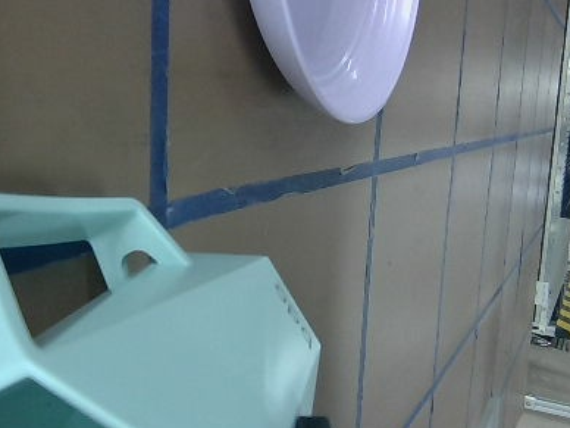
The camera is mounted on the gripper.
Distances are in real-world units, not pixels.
[INFO] Euclidean distance point column 163, row 350 to point column 156, row 197: 10 cm
[INFO] which farther point column 156, row 197 vs point column 395, row 194: Point column 395, row 194
[INFO] nearer to lens (point column 301, row 183 / point column 163, row 350): Point column 163, row 350
[INFO] farther from lens, point column 337, row 74 or point column 207, row 16: Point column 337, row 74
[INFO] distance from point column 207, row 16 to point column 337, row 74: 11 cm
[INFO] depth of point column 344, row 141: 39 cm
[INFO] Euclidean point column 395, row 194–point column 301, row 183: 18 cm
